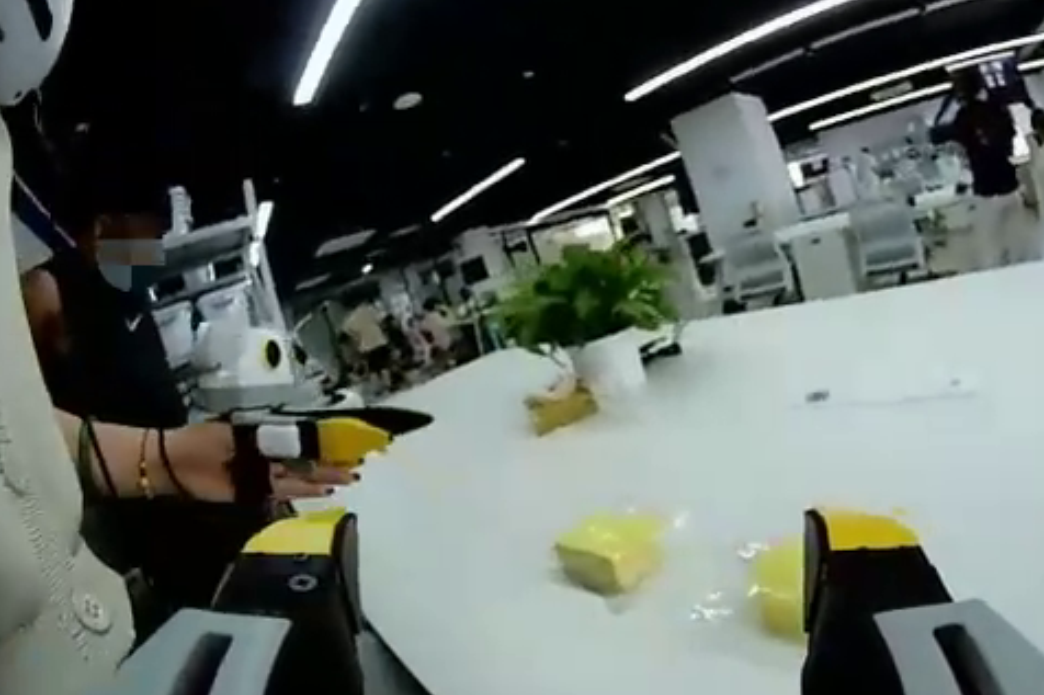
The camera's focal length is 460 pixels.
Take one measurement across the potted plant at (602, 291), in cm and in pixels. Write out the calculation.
True size ≈ 25.4 cm
Opposite edges: (566, 351), (631, 246)
Size in pixels = √((631 − 566)² + (351 − 246)²) = 123 px
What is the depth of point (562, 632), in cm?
33.1
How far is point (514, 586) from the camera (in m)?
0.418
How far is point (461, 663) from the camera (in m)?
0.312
